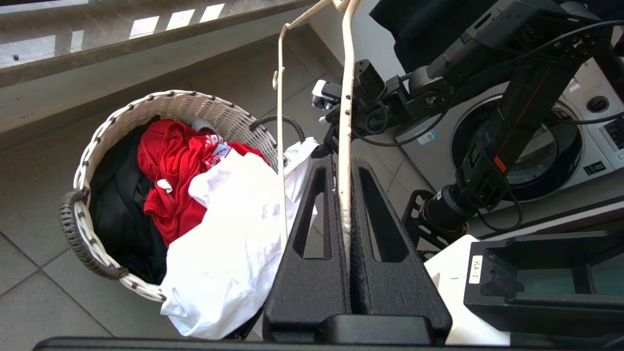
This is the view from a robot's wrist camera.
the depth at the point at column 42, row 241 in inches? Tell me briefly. Maybe 25.3 inches.
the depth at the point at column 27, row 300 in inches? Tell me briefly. Maybe 23.5 inches.
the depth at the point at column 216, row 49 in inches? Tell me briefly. Maybe 39.0 inches.
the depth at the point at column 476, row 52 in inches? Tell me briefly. Maybe 18.3 inches.
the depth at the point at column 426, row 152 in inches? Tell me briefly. Maybe 62.4 inches.
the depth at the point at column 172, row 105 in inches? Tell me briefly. Maybe 23.4 inches.
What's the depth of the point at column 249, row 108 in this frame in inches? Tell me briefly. That's 45.0 inches.
